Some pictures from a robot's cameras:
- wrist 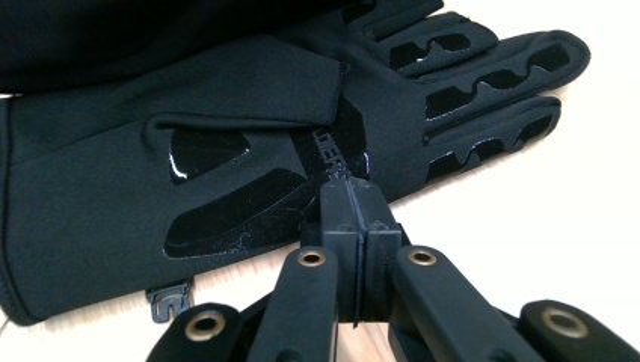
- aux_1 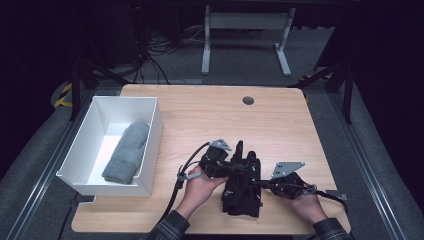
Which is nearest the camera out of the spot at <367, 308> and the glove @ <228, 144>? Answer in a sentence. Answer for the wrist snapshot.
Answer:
Looking at the spot at <367, 308> and the glove @ <228, 144>, what sits nearer the lens is the spot at <367, 308>.
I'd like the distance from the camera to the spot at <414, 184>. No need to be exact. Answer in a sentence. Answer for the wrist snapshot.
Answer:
Along the camera's viewing axis, the spot at <414, 184> is 13cm out.
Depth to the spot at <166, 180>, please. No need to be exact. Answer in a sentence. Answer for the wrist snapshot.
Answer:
The spot at <166, 180> sits 12cm from the camera.
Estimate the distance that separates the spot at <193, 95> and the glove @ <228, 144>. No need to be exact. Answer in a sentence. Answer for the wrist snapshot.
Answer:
The distance from the spot at <193, 95> to the glove @ <228, 144> is 4cm.
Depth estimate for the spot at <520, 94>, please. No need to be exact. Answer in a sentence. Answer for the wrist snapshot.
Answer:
From where the picture was taken, the spot at <520, 94> is about 15cm away.
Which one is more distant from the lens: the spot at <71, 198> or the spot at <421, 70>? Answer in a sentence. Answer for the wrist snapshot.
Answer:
Of the spot at <71, 198> and the spot at <421, 70>, the one sitting further away is the spot at <421, 70>.
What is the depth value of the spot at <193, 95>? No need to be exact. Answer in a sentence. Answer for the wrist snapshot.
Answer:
The range from the camera to the spot at <193, 95> is 16cm.
